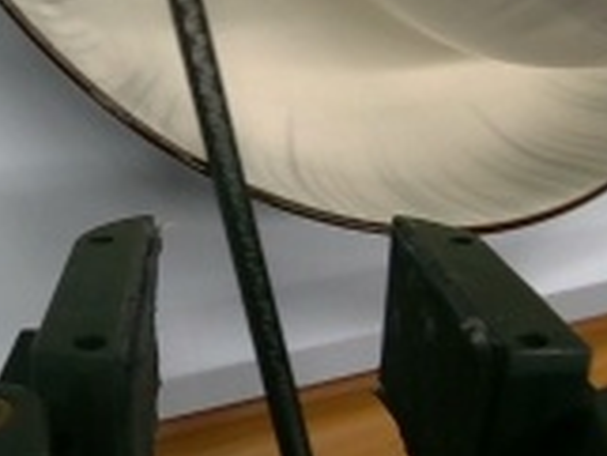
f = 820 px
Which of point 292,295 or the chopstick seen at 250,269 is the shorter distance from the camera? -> chopstick seen at 250,269
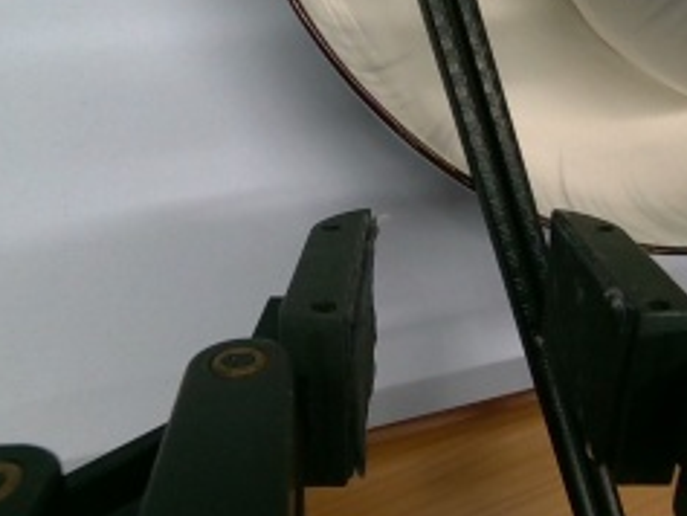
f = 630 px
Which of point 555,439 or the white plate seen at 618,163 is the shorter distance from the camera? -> point 555,439
